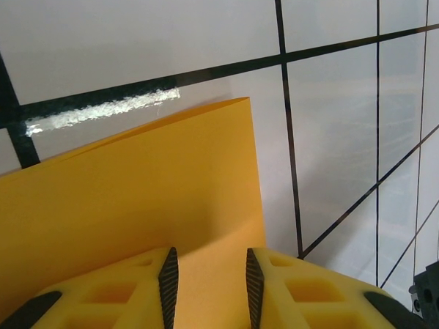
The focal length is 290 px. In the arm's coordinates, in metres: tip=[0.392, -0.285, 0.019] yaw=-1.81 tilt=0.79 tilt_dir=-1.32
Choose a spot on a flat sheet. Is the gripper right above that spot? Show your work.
Flat sheet: pixel (121, 212)
Where the gripper would land: (197, 252)
Gap right in the image ≈ -0.027 m
Gap up in the image ≈ 0.020 m
Image right, in the arm's axes = (cos(yaw), sin(yaw)) = (cos(-1.81), sin(-1.81)) = (-0.237, -0.972)
Image up, in the arm's axes = (-sin(yaw), cos(yaw)) = (0.972, -0.237)
Move = gap right × image right + gap up × image up = -0.027 × (-0.237, -0.972) + 0.020 × (0.972, -0.237) = (0.026, 0.022) m
New position = tip + move = (0.392, -0.285) + (0.026, 0.022) = (0.418, -0.263) m
Distance to move = √(0.026² + 0.022²) = 0.034 m
Lined up (within 0.02 m)? 0.034 ≥ 0.02, so no
